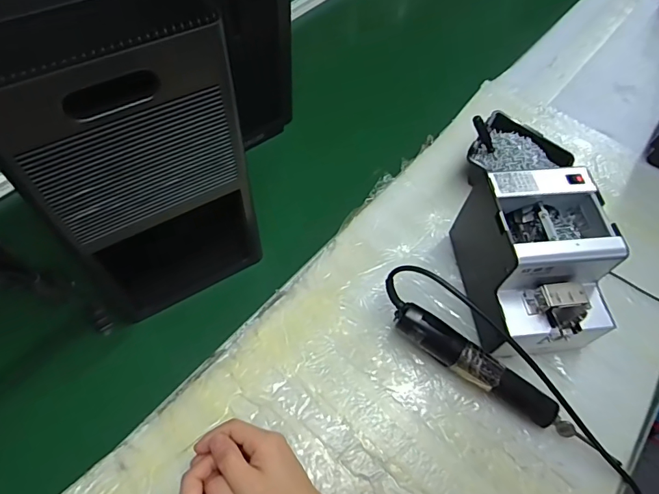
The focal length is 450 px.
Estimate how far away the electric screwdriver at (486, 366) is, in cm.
51.8
